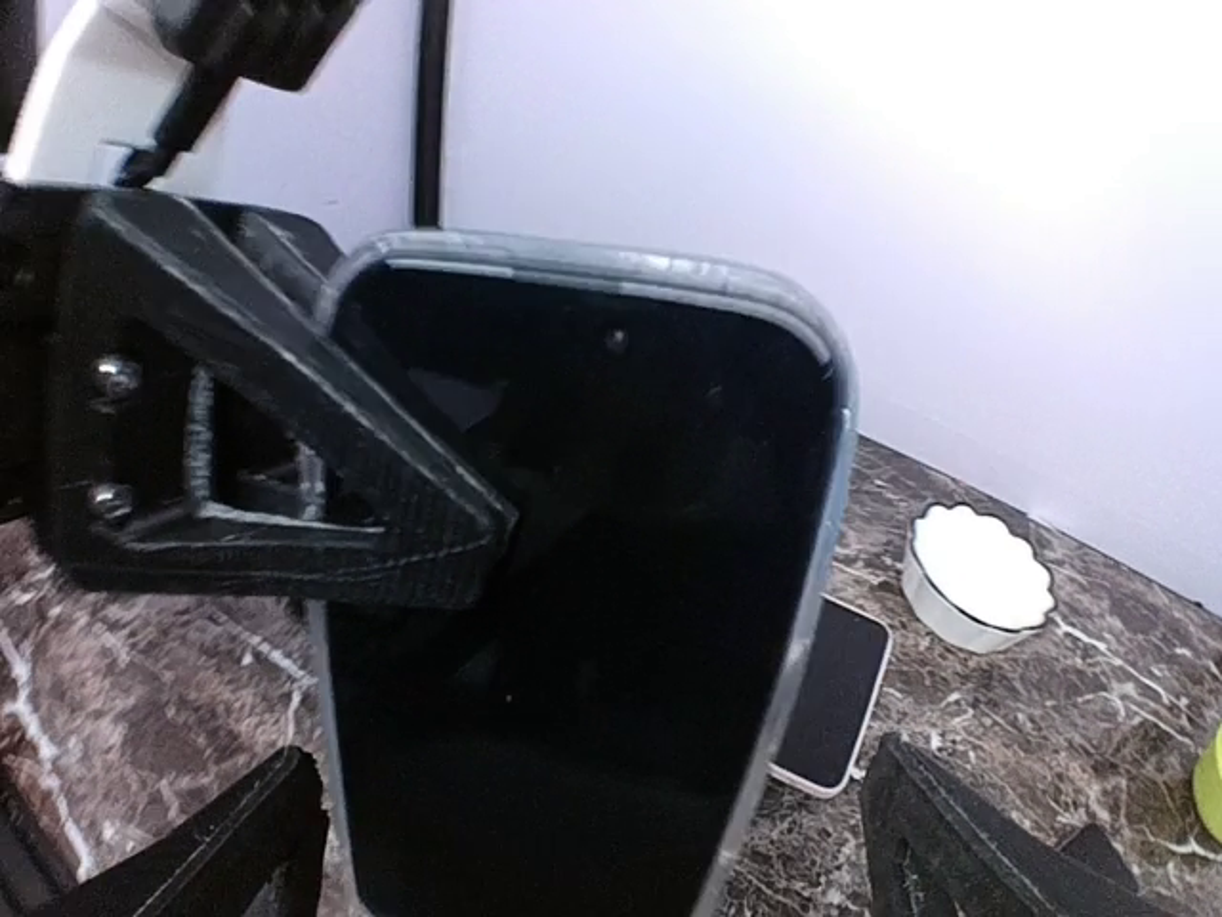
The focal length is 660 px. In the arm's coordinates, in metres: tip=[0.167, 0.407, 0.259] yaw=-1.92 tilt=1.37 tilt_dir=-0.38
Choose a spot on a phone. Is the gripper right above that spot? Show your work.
Phone: pixel (850, 650)
Where the gripper would land: (581, 834)
Gap right in the image ≈ 0.208 m
Gap up in the image ≈ 0.207 m
Image right, in the arm's axes = (cos(yaw), sin(yaw)) = (cos(-1.92), sin(-1.92)) = (-0.342, -0.940)
Image up, in the arm's axes = (-sin(yaw), cos(yaw)) = (0.940, -0.342)
Move = gap right * image right + gap up * image up = 0.208 * (-0.342, -0.940) + 0.207 * (0.940, -0.342) = (0.123, -0.266) m
New position = tip + move = (0.167, 0.407) + (0.123, -0.266) = (0.290, 0.141) m
Distance to move = sqrt(0.123^2 + (-0.266)^2) = 0.293 m
Lined up (within 0.02 m)? 0.293 >= 0.02, so no
